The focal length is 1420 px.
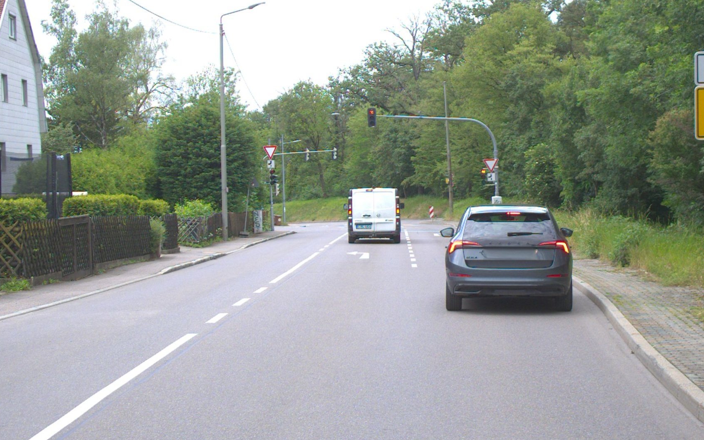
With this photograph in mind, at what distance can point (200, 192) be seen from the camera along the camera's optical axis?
196 ft

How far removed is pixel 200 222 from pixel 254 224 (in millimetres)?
13062

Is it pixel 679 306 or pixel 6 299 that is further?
pixel 6 299

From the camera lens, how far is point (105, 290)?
2785 centimetres

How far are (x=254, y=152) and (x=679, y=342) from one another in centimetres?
4622

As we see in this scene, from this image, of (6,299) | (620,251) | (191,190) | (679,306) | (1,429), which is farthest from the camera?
(191,190)

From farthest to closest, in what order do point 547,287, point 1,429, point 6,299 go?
point 6,299
point 547,287
point 1,429

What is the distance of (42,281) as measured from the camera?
86.8 ft

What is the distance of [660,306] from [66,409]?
11.1 meters

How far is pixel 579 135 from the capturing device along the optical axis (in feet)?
226

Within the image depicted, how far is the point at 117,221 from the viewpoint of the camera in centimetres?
3424

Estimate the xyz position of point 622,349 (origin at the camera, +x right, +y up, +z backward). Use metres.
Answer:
(2.92, -1.39, -15.40)

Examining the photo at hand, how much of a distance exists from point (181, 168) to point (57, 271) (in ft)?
107

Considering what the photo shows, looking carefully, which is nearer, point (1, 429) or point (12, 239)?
point (1, 429)

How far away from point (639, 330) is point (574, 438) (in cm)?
686

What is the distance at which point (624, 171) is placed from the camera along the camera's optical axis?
201 feet

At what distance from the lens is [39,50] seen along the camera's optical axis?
222 ft

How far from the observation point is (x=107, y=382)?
12602 millimetres

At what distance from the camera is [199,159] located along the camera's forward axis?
5983 centimetres

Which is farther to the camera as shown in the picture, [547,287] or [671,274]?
[671,274]

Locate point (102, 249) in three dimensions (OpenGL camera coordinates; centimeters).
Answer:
(-564, -65, -3210)

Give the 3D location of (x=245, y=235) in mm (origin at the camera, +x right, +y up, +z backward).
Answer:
(-4398, -638, -58458)

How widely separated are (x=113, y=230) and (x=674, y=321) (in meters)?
18.1
